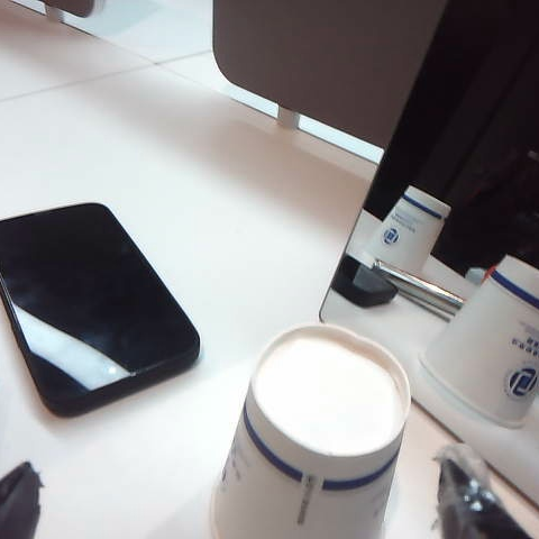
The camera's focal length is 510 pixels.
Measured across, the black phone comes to 3.2 inches.
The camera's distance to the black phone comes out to 11.3 inches.
